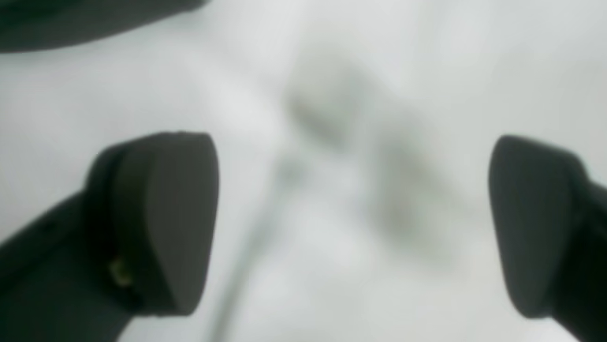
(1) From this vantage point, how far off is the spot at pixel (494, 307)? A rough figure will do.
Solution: Approx. 7 inches.
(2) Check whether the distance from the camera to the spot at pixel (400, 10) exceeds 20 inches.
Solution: No.
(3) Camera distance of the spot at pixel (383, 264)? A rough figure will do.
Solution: Approx. 8 inches.
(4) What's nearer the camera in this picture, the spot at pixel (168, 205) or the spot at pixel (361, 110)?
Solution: The spot at pixel (168, 205).
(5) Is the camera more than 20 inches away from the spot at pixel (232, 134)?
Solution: No.
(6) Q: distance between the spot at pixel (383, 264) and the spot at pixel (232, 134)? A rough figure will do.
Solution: Approx. 4 inches.
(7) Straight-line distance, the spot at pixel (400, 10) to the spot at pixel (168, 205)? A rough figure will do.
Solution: Approx. 7 inches.
